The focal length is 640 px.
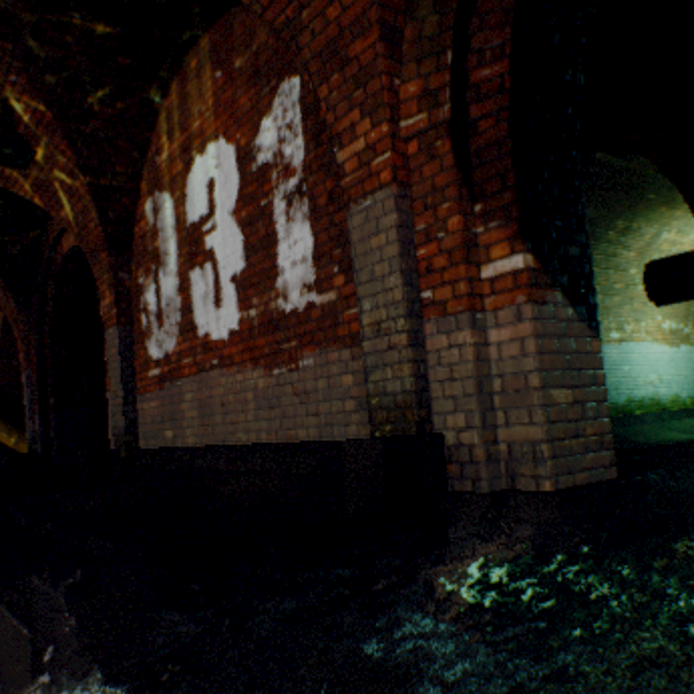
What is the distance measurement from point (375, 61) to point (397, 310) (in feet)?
5.03

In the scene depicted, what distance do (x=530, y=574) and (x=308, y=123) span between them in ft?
11.8

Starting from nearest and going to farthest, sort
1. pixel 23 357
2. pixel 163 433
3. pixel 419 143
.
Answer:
pixel 419 143, pixel 163 433, pixel 23 357

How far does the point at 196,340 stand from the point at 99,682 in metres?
4.82

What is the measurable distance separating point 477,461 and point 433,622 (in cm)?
117

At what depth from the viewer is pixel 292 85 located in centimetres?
523

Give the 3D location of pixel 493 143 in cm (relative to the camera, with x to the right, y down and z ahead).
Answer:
(81, -114, 376)

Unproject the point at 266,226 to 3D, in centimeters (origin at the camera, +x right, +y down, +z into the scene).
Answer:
(-71, -103, 553)

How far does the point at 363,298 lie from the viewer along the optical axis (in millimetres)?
4242

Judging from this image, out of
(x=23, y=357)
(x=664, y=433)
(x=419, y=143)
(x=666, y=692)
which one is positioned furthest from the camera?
(x=664, y=433)

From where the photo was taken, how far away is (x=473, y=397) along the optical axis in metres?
3.64

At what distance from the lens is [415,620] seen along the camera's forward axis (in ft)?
8.63

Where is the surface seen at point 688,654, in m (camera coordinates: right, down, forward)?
(1.32, 1.21, 2.59)

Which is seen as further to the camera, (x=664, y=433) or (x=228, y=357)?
(x=664, y=433)

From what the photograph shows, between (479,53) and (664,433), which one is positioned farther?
(664,433)

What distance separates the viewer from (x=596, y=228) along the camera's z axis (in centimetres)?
1333

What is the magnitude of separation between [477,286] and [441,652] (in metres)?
2.07

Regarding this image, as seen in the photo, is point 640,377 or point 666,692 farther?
point 640,377

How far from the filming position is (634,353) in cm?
1554

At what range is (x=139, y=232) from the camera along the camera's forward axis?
7.81m

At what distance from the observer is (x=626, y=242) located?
1429 centimetres

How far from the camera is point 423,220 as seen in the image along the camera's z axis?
3960mm

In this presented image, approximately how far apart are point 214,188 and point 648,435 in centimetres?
1156
